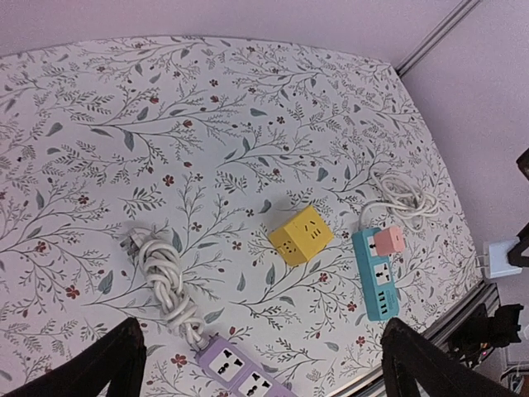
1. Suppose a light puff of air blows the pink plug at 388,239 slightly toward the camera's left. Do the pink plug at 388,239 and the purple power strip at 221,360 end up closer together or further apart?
closer together
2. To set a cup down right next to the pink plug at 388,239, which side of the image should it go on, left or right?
right
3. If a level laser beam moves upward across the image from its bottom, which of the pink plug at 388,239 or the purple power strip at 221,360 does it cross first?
the purple power strip
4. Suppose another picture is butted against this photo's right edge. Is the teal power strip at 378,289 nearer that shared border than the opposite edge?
yes
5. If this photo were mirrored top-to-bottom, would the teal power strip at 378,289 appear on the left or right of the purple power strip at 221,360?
right
